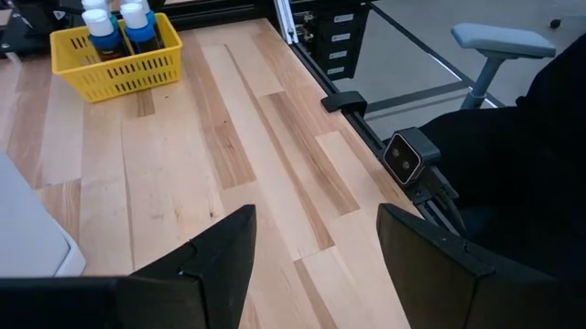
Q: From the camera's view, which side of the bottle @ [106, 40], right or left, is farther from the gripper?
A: left
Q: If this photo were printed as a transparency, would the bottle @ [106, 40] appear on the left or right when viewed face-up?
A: left
